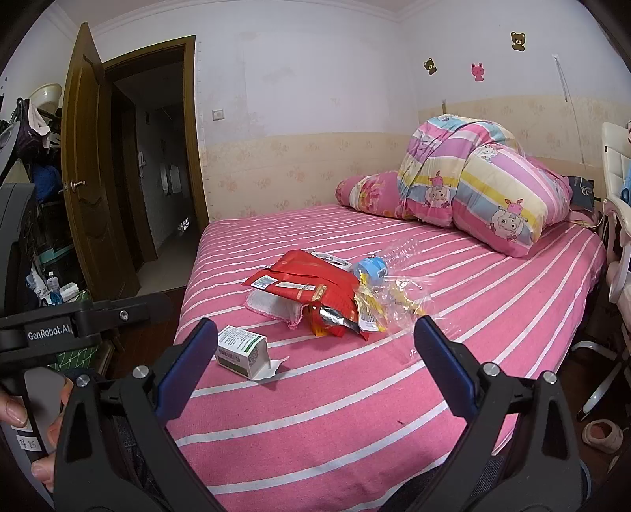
Report the point-to-point distance between the spot at [209, 135] and the pink striped bed at pixel [394, 394]. Roughly is fine. Don't use digits.
Six feet

Which one is closer up, the spot at [214, 183] or the white cloth at pixel [275, 305]?
The white cloth at pixel [275, 305]

Find the distance between the spot at [233, 86] and the camera. Roughly is fine. Don't use digits.
Five feet

The pink striped bed at pixel [394, 394] is less than 1.8 feet from camera, true? Write 1 for yes and 0 for no.
1

Of the spot at [249, 307] and the small white-green box at pixel [240, 351], which one is farther from the camera?
The spot at [249, 307]

